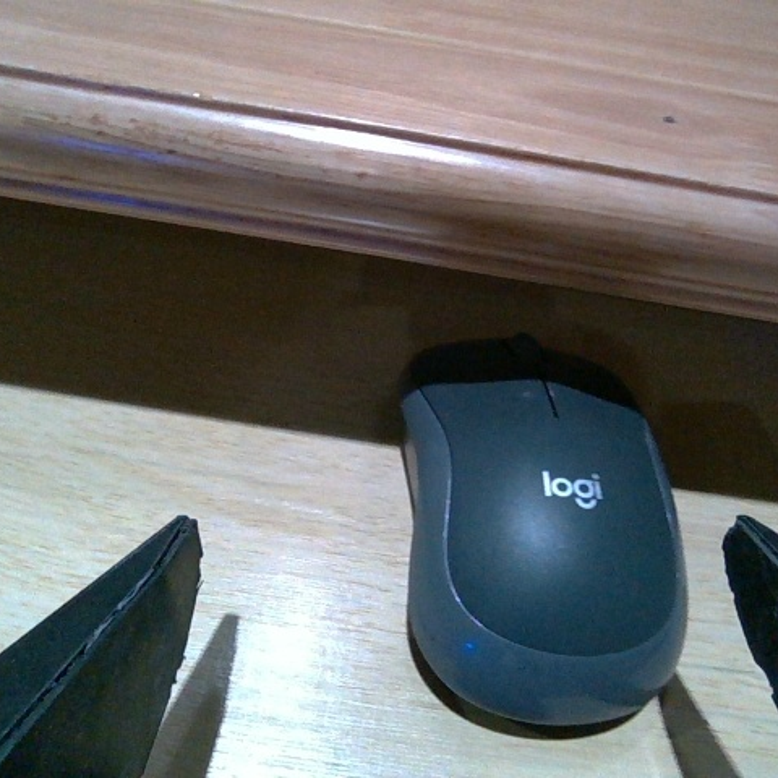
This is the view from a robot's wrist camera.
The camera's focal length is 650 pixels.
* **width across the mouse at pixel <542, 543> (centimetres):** 5.3
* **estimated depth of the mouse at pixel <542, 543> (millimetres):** 118
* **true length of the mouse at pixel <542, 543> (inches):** 3.2
